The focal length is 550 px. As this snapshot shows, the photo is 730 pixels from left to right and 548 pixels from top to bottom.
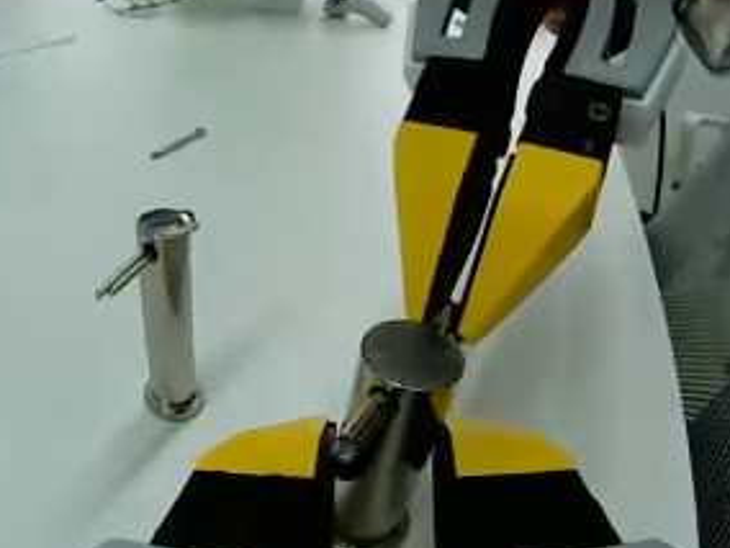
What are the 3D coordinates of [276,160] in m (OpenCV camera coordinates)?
(-0.053, -0.066, 0.315)

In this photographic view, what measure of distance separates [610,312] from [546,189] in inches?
5.99

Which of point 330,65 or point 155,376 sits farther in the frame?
point 330,65

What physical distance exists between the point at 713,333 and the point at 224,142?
31.6 cm

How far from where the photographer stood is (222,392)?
164 mm

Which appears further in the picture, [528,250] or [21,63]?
[21,63]

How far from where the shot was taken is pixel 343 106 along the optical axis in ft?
1.398

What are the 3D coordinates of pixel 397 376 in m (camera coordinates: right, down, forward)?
(0.006, 0.018, 0.095)

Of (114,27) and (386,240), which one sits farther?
(114,27)

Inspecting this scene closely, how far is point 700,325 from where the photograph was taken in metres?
0.278

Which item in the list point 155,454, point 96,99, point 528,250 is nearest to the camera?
point 528,250

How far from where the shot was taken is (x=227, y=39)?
575 millimetres

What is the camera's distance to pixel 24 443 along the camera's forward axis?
127 millimetres

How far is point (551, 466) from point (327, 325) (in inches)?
4.81

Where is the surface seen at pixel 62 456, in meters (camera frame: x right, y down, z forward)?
(-0.083, 0.054, 0.129)

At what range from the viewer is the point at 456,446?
9.9 cm

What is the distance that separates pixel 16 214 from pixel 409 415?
211 mm

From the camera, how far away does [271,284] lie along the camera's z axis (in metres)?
0.215

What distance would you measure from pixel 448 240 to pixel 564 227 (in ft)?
0.085

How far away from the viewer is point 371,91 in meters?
0.484

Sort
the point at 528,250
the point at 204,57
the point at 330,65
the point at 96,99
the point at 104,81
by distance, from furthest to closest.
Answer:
the point at 330,65 > the point at 204,57 > the point at 104,81 > the point at 96,99 > the point at 528,250

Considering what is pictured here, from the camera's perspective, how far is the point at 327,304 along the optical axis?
21.2 centimetres

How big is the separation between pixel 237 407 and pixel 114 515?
5.3cm
